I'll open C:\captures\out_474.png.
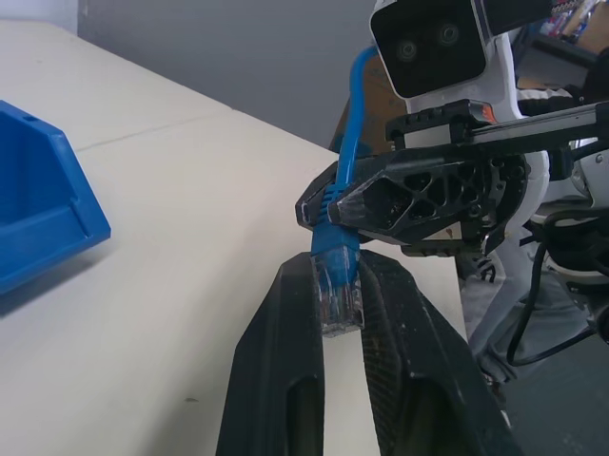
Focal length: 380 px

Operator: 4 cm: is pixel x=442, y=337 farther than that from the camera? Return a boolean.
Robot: true
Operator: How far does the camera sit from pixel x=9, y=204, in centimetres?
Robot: 22.8
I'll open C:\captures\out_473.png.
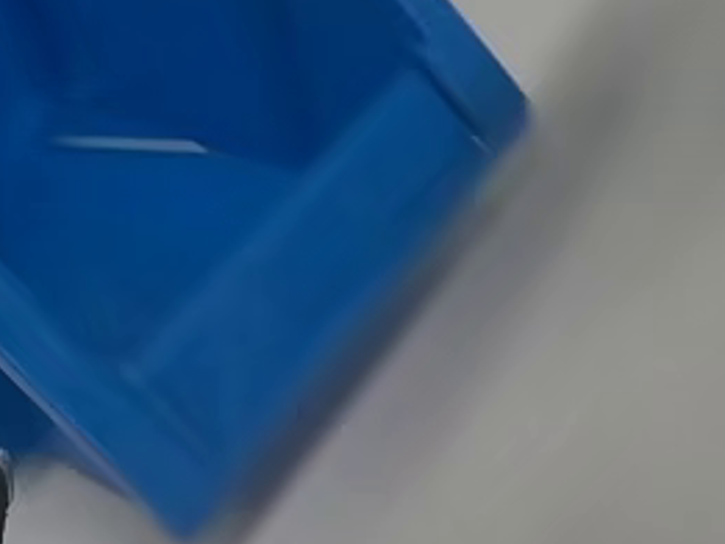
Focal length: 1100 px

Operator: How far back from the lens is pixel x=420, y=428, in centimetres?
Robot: 21.9
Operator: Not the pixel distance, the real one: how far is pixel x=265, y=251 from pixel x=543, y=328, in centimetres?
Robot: 6.9
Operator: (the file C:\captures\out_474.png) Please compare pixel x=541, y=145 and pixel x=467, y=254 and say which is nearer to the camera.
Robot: pixel x=541, y=145
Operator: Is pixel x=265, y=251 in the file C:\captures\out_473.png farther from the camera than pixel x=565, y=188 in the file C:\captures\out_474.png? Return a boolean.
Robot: false
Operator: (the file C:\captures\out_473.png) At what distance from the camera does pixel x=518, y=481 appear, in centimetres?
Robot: 20.6
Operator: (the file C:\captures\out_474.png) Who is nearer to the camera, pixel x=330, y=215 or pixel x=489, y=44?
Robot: pixel x=330, y=215
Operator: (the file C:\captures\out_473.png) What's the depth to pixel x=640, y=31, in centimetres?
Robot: 30.0
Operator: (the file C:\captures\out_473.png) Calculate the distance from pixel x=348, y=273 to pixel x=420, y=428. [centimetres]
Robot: 3.9
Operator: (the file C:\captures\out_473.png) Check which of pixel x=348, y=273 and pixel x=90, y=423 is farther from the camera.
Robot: pixel x=348, y=273
